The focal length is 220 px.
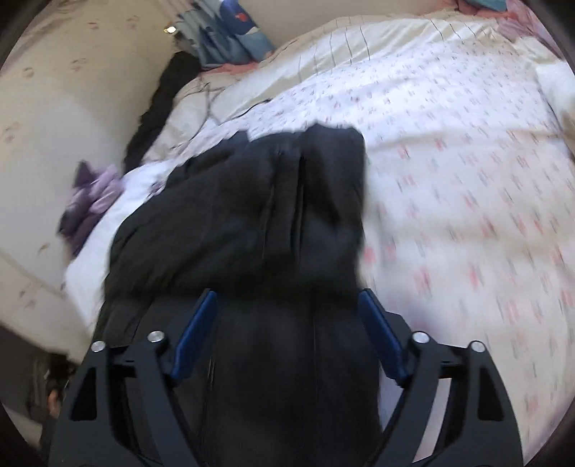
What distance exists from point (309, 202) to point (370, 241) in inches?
3.05

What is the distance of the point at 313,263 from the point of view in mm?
179

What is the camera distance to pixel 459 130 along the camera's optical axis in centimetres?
21.0

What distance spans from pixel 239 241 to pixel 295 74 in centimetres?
61.0

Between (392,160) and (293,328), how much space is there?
0.234 m

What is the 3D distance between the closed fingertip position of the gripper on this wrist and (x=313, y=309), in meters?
0.048

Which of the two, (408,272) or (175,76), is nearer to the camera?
(408,272)

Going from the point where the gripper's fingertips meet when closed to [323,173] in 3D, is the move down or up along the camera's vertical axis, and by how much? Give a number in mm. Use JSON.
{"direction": "up", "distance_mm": 98}

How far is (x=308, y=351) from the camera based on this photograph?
0.482 ft

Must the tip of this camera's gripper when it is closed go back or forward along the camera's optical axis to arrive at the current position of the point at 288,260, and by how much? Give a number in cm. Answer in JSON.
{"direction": "forward", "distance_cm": 5.8}

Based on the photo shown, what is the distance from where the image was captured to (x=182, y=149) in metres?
0.768

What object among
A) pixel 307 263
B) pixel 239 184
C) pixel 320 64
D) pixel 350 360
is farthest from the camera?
pixel 320 64

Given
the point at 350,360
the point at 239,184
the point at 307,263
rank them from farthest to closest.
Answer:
the point at 239,184
the point at 307,263
the point at 350,360

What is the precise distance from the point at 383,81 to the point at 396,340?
0.482m

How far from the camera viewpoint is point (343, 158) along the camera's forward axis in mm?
231

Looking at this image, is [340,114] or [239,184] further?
[340,114]

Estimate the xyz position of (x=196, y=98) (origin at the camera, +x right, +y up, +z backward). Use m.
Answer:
(-0.390, 0.588, -0.783)

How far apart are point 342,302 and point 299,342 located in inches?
1.75

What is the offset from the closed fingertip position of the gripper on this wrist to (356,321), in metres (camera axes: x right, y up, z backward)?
(0.052, -0.029, -0.020)

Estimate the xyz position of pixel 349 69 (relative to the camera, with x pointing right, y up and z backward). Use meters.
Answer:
(0.169, 0.430, -0.446)

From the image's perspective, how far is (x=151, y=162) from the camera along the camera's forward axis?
0.816 metres

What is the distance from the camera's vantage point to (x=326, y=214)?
0.680ft

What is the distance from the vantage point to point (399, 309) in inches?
6.73

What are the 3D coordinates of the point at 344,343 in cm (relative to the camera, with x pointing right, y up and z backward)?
(4.2, -8.0, -14.2)

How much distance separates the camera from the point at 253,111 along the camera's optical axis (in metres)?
0.596

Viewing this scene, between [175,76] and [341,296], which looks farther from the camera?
[175,76]

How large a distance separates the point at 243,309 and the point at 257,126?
484mm
